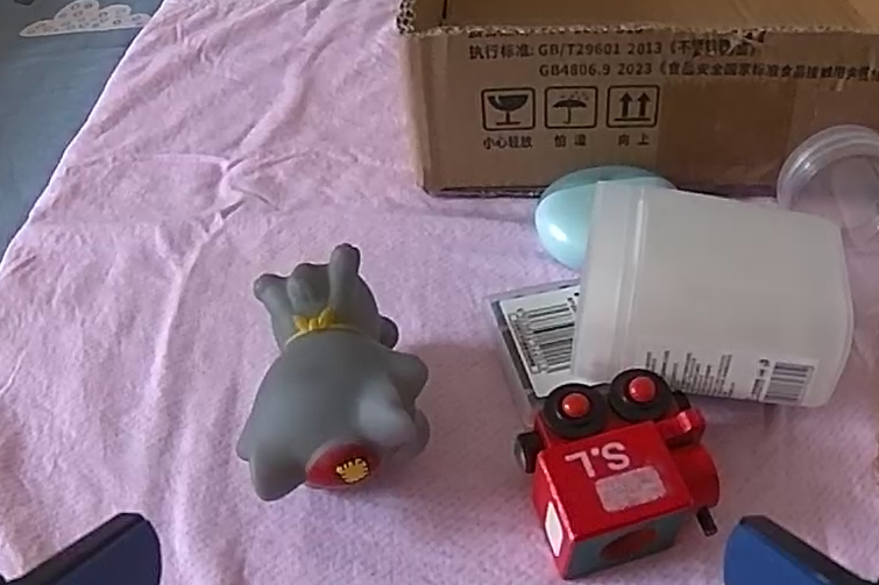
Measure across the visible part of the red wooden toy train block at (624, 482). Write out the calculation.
Actual size ≈ 5.1 cm
Opposite edges: (595, 387), (648, 555)
Size in pixels = sqrt((648 - 595)^2 + (555 - 387)^2) = 176 px
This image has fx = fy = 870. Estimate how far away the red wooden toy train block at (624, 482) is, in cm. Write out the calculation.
Depth = focal length * actual size / size in pixels = 870 * 5.1 / 176 = 25.2 cm
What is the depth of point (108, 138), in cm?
41.0
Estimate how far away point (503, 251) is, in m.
0.334
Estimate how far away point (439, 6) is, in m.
0.412
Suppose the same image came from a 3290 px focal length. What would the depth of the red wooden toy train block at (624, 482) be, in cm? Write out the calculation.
Depth = focal length * actual size / size in pixels = 3290 * 5.1 / 176 = 95.3 cm
